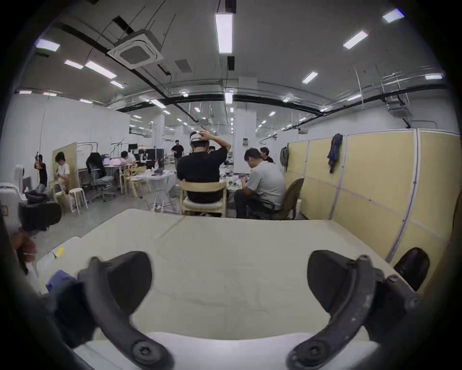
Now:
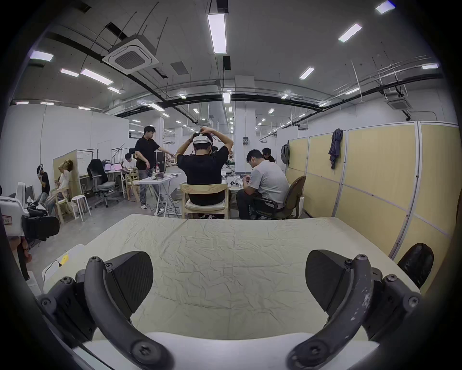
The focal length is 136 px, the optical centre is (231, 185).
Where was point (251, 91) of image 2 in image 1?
[253, 93]
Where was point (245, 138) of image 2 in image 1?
[245, 139]
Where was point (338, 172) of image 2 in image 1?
[336, 176]
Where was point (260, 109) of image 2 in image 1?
[261, 111]
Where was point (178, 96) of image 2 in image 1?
[180, 94]
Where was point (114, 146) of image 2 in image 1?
[114, 141]
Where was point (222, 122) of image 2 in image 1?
[222, 121]
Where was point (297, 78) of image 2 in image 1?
[299, 82]
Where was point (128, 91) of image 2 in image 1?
[130, 86]
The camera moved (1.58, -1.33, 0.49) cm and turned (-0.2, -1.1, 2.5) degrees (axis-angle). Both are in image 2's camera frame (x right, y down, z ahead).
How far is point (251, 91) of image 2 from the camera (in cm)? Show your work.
Match in image 1: (253, 93)
Lens distortion: too large to triangulate
Estimated depth ≈ 549.3 cm
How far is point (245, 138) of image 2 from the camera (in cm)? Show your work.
Match in image 1: (245, 139)
Lens distortion: small
Corrected for the turn = (245, 139) rotated by (0.2, 1.1, -2.5) degrees = (246, 138)
Disparity in x = 246 − 245 = 1 px, too small to triangulate
Estimated depth ≈ 624.4 cm
